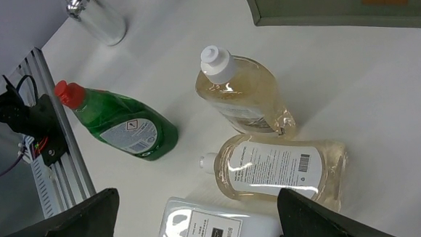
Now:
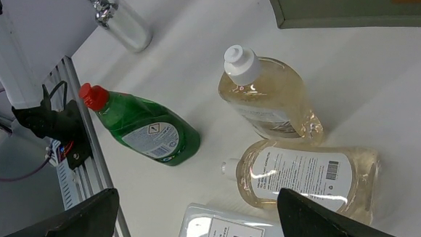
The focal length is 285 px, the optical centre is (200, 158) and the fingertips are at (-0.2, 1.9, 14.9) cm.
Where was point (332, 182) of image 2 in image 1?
[303, 174]
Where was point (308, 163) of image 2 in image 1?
[281, 156]
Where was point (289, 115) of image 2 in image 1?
[263, 111]
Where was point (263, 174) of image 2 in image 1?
[240, 167]
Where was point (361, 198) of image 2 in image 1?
[330, 188]
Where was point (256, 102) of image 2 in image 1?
[232, 100]
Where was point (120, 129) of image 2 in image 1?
[98, 126]
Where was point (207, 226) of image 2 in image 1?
[188, 219]
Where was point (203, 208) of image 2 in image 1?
[183, 201]
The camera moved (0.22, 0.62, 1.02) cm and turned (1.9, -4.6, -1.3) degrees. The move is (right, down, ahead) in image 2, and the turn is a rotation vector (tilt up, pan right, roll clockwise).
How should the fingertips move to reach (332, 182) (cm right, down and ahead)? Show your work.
Match in image 1: (303, 174)
Lens distortion: small
Without the rotation = (303, 174) rotated by (-1.9, 4.6, 1.3) degrees = (329, 187)
Shift in y = 187 - 182 = 5 px, too small to triangulate
Depth ≈ 30.8 cm
Right of the camera = (x - centre x) · depth / focal length = (332 - 200) · 30.8 / 285 = 14.3 cm
Down from the camera = (y - centre y) · depth / focal length = (182 - 158) · 30.8 / 285 = 2.6 cm
Offset = (right, down, depth) - fingertips = (14.3, 2.6, 30.8) - (-0.2, 1.9, 14.9) = (14.5, 0.7, 15.9) cm
Would the fingertips close on that exact spot? no
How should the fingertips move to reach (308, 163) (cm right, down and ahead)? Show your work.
Match in image 1: (281, 156)
Lens distortion: small
Without the rotation = (281, 156) rotated by (-1.9, 4.6, 1.3) degrees = (306, 168)
Shift in y = 168 - 163 = 5 px, too small to triangulate
Depth ≈ 32.8 cm
Right of the camera = (x - centre x) · depth / focal length = (308 - 200) · 32.8 / 285 = 12.4 cm
Down from the camera = (y - centre y) · depth / focal length = (163 - 158) · 32.8 / 285 = 0.6 cm
Offset = (right, down, depth) - fingertips = (12.4, 0.6, 32.8) - (-0.2, 1.9, 14.9) = (12.6, -1.3, 17.9) cm
Would the fingertips close on that exact spot? no
